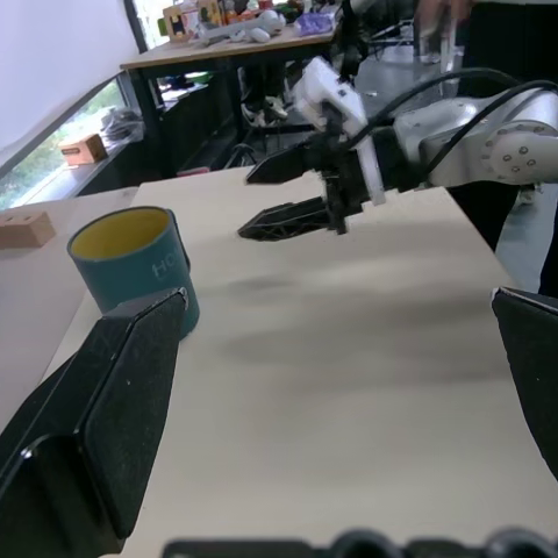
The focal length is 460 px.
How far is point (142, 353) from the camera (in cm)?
7.8
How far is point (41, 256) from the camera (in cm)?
54.9
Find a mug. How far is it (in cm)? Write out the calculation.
Pixel: (128, 255)
Edges: (90, 293), (188, 262)
Size in the image = sqrt((188 - 90)^2 + (293 - 262)^2) = 103 px
Physical size ≈ 7.5 cm
Depth = focal length * physical size / size in the image = 460 * 7.5 / 103 = 33.5 cm
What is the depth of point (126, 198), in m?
0.661
